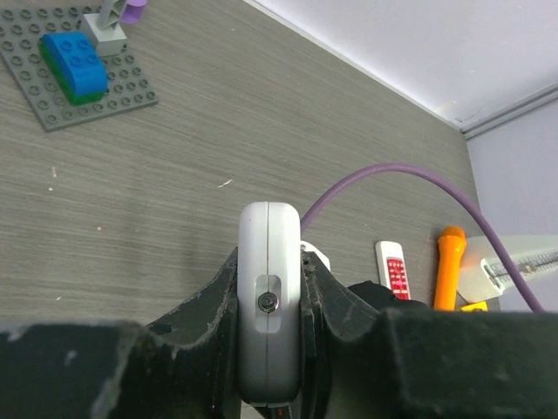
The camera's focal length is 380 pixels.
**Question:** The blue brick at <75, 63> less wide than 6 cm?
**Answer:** yes

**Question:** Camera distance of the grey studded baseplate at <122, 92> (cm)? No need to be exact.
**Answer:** About 42 cm from the camera.

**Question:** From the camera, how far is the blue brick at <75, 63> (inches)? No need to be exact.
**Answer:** Estimated at 14 in.

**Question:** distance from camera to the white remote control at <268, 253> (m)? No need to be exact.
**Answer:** The camera is 0.10 m from the white remote control at <268, 253>.

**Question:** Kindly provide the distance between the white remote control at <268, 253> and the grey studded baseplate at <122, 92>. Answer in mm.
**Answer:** Just about 391 mm.

